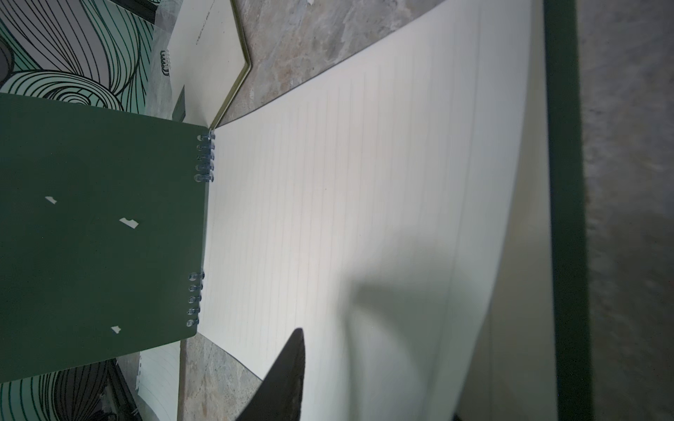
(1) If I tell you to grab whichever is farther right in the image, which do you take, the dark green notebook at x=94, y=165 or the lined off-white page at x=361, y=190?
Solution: the lined off-white page
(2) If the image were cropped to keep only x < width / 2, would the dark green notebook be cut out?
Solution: no
